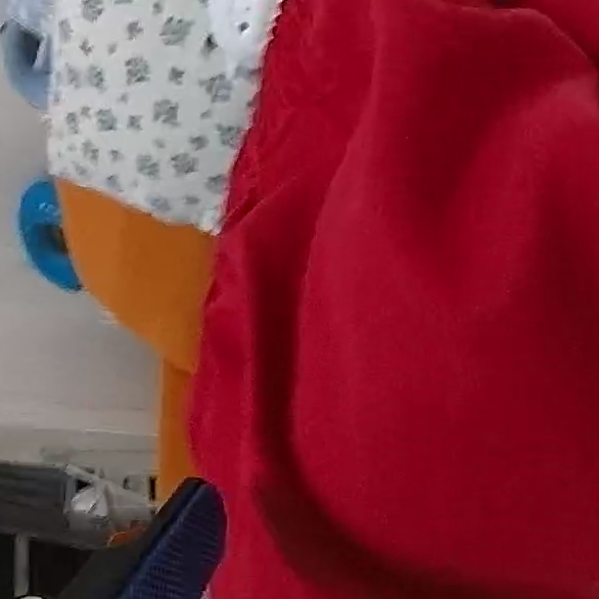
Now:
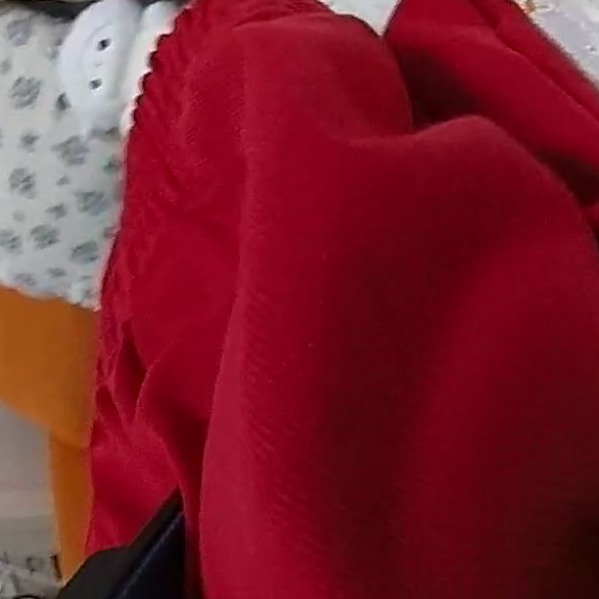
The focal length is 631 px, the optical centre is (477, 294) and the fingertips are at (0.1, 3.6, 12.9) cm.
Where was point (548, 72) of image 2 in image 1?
out of view
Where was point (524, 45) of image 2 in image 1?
out of view
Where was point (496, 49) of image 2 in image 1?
out of view
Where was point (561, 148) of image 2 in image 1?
out of view
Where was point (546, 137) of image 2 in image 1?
[594, 40]
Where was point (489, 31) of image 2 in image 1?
out of view
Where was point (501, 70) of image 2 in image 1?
out of view
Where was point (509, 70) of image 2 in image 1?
out of view
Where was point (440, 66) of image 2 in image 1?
out of view
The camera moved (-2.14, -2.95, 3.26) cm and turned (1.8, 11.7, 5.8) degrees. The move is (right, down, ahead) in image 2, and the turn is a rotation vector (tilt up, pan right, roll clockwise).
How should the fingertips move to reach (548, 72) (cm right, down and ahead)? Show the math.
Same point in image 1: out of view, so can't triangulate
Depth by eye: about 12.4 cm
Right of the camera: about 1.5 cm
Down from the camera: about -4.6 cm
Offset = (right, down, depth) - fingertips = (1.5, -4.6, 12.4) - (0.1, 3.6, 12.9) = (1.4, -8.2, -0.5) cm
Would the fingertips close on that exact spot? no
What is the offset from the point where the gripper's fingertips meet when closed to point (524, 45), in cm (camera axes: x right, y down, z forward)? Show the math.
Same point in image 1: out of view, so can't triangulate
Depth by eye: about 13.1 cm
Right of the camera: about 1.1 cm
Down from the camera: about -5.5 cm
Offset = (right, down, depth) - fingertips = (1.1, -5.5, 13.1) - (0.1, 3.6, 12.9) = (1.0, -9.1, 0.2) cm
Would the fingertips close on that exact spot? no
